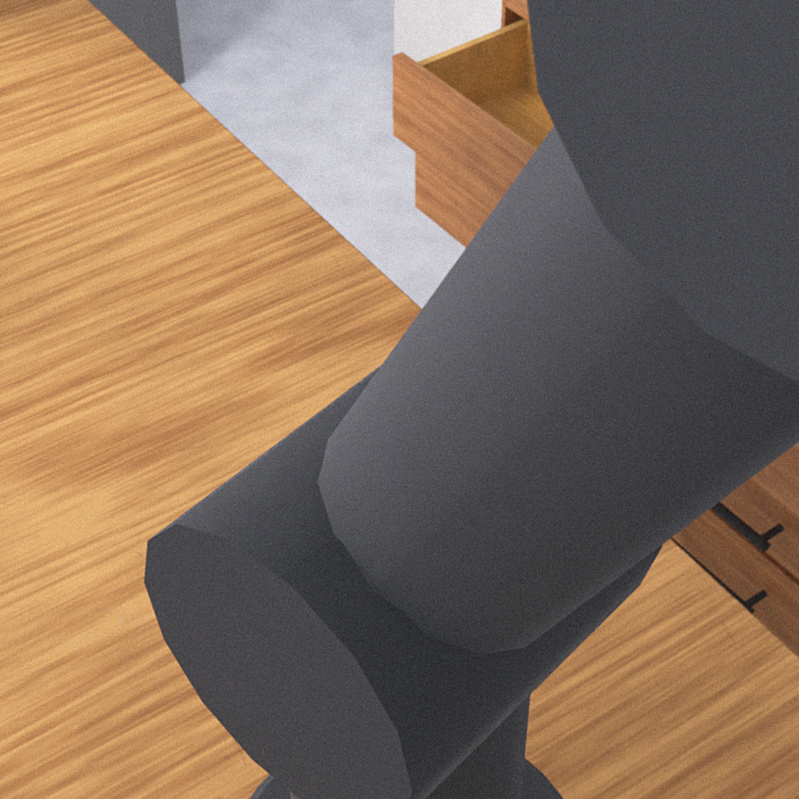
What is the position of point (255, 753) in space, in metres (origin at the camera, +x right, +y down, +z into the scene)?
(-0.039, 0.095, 0.424)

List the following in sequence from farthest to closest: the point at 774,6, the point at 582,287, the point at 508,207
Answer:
1. the point at 508,207
2. the point at 582,287
3. the point at 774,6

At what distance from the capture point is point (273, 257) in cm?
81.6

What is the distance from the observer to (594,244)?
25.2cm

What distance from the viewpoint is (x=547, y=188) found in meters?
0.265

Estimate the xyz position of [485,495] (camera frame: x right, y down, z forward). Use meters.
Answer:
(0.017, 0.019, 0.309)

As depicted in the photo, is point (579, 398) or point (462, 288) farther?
point (462, 288)

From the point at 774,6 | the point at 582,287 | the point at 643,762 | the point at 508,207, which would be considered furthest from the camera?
the point at 643,762

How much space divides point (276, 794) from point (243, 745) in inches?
4.97

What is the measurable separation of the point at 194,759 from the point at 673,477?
14.16 inches

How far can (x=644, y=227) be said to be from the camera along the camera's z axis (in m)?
0.218

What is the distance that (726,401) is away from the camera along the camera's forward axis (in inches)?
10.17

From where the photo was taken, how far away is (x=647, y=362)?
257 millimetres

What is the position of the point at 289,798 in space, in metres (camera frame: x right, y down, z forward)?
(-0.038, 0.138, 0.545)

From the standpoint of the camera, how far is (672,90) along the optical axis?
0.661 ft

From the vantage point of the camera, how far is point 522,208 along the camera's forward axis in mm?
275

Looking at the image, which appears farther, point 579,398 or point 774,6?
point 579,398

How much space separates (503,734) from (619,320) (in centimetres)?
20.5

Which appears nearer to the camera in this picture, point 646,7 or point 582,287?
point 646,7

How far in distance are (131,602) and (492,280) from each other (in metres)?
0.402

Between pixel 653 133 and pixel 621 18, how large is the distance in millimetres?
16

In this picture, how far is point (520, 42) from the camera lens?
157.4 centimetres

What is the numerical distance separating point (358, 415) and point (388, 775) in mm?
87
